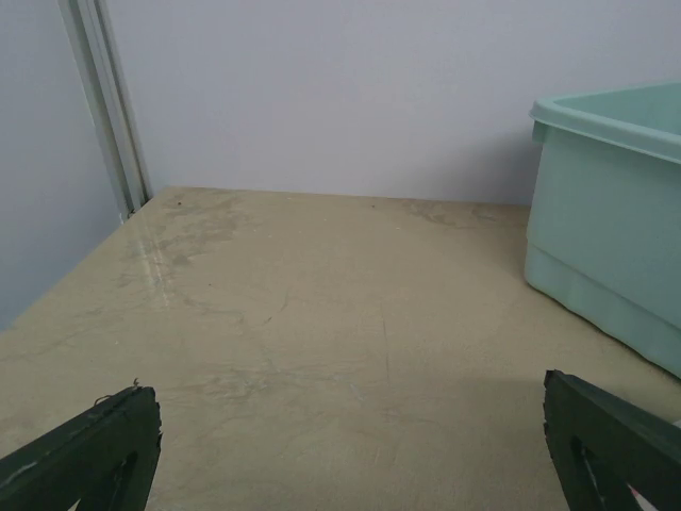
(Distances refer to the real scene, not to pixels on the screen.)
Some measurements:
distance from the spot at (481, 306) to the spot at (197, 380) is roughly 214 mm
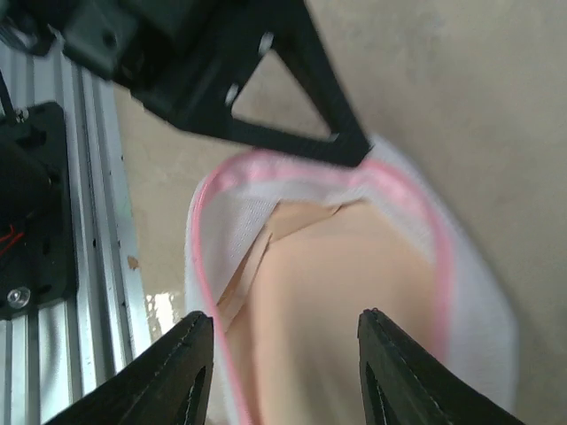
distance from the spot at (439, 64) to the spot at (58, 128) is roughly 358 mm
